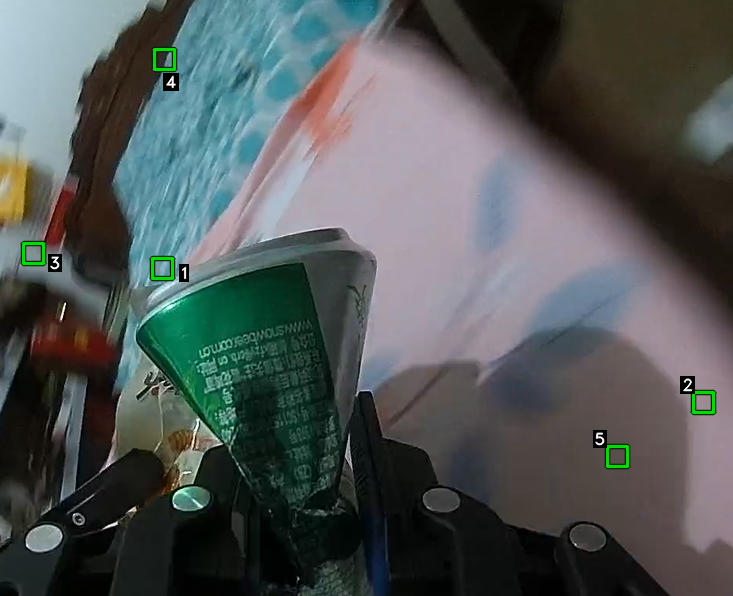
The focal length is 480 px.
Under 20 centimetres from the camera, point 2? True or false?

true

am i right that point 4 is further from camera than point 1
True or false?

true

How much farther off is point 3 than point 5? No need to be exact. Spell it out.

one hundred ninety-six centimetres

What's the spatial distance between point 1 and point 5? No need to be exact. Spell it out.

one hundred three centimetres

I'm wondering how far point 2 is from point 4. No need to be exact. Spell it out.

two hundred forty-three centimetres

